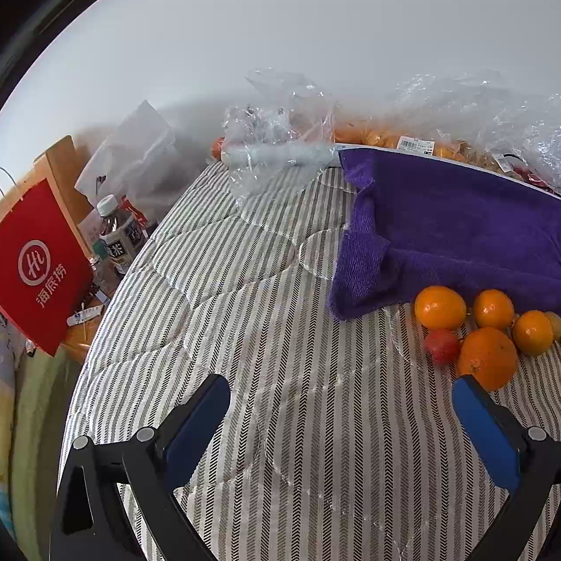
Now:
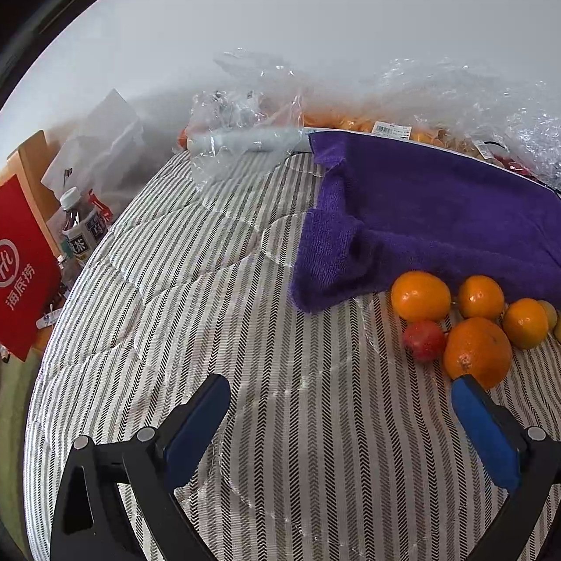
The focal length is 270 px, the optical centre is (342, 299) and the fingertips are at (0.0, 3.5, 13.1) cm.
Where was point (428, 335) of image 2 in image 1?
[445, 342]
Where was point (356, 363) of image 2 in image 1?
[383, 364]
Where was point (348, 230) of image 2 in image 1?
[378, 250]
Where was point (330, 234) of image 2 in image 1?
[364, 254]
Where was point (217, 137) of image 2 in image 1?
[252, 152]
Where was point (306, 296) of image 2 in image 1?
[342, 306]
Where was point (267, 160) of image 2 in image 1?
[299, 175]
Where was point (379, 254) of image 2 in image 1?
[404, 269]
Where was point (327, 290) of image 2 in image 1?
[360, 301]
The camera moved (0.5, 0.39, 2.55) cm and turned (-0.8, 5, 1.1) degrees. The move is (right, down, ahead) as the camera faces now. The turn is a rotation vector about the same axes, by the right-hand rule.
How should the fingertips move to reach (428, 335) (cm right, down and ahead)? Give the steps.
Match in image 1: (445, 342)
Lens distortion: small
Corrected for the turn = (445, 342) rotated by (0.8, -5, -1.1) degrees = (419, 335)
Shift in x = 419 - 428 = -9 px, too small to triangulate
Estimated depth ≈ 14.0 cm
Right of the camera ≈ 4.7 cm
Down from the camera ≈ 1.9 cm
Offset = (right, down, depth) - fingertips = (4.7, 1.9, 14.0) - (0.0, 3.5, 13.1) = (4.7, -1.6, 0.9) cm
Between the fingers? maybe
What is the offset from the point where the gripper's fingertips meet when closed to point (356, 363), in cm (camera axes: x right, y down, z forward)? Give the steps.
Match in image 1: (383, 364)
Lens distortion: small
Corrected for the turn = (383, 364) rotated by (0.8, -5, -1.1) degrees = (360, 359)
Shift in x = 360 - 356 = 4 px, too small to triangulate
Estimated depth ≈ 14.3 cm
Right of the camera = (x - centre x) * depth / focal length = (356 - 342) * 14.3 / 270 = 0.7 cm
Down from the camera = (y - centre y) * depth / focal length = (363 - 299) * 14.3 / 270 = 3.4 cm
Offset = (right, down, depth) - fingertips = (0.7, 3.4, 14.3) - (0.0, 3.5, 13.1) = (0.7, -0.1, 1.2) cm
Between the fingers? maybe
